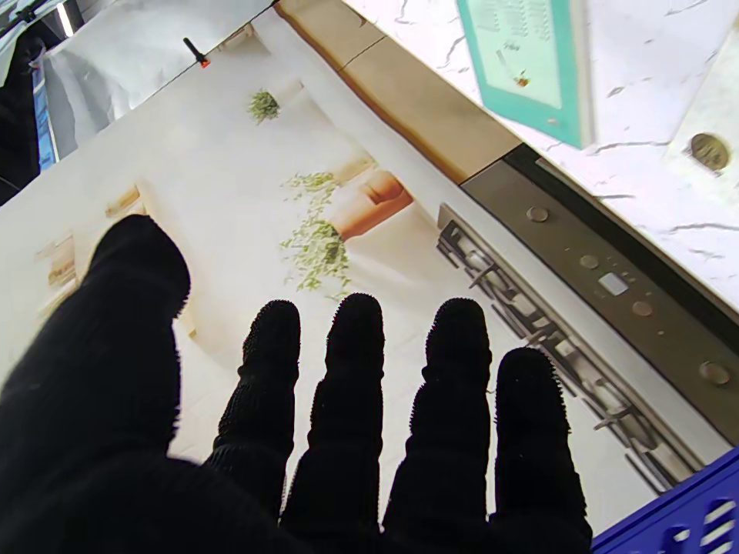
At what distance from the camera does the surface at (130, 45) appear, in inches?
85.6 in
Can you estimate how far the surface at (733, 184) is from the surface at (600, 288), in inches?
11.2 in
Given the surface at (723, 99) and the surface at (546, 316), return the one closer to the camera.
the surface at (723, 99)
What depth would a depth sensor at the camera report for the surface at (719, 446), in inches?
17.2 in
